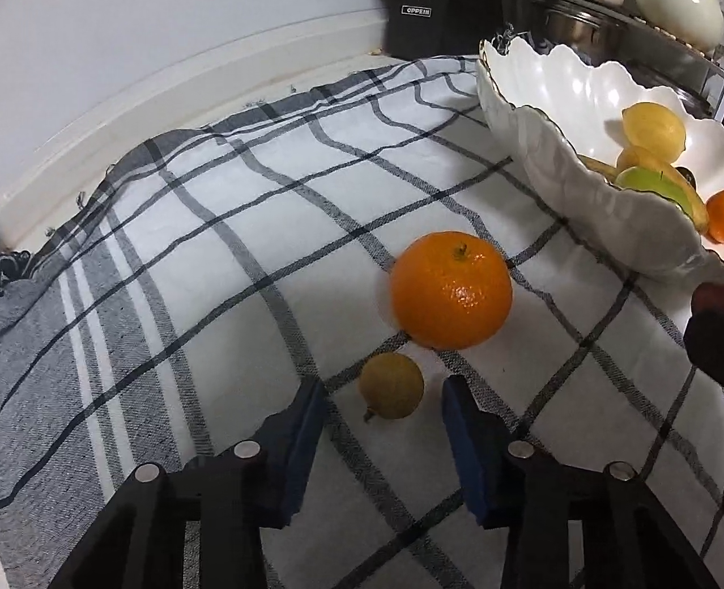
Query: Give me the range from the camera to the small yellowish fruit at (390, 386). (in mm) Answer in JSON.
Result: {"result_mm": 112}
Query: which is nearer, the spot at (360, 476) or the spot at (261, 293)
Answer in JSON.
Result: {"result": "spot at (360, 476)"}
Query: How far does the spot at (391, 350) sit from the small yellowish fruit at (390, 386)? (in mm) Answer in JSON.
Result: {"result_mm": 28}
